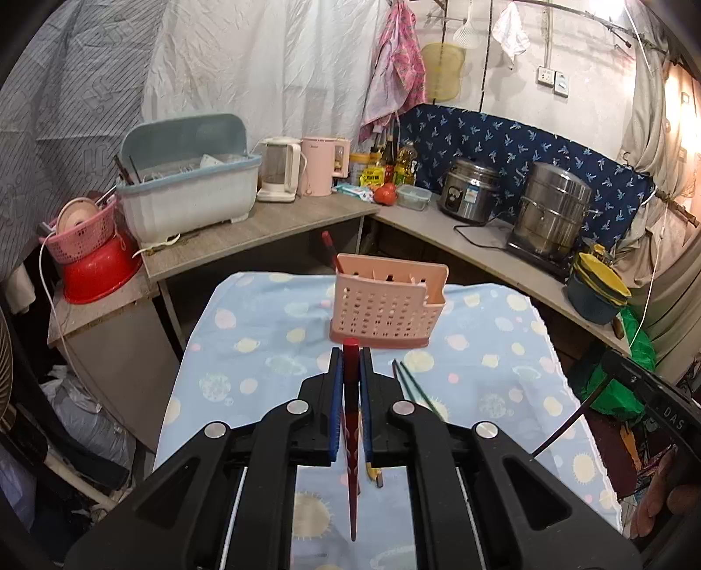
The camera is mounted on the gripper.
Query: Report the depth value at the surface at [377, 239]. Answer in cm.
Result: 117.3 cm
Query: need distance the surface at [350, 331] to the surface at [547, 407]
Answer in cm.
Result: 40.3 cm
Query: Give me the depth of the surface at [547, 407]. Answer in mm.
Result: 360 mm
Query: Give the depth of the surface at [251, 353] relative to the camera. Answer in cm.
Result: 42.8 cm
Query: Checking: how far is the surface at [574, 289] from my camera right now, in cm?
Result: 63.5 cm
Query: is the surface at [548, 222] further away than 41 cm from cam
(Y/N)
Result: Y
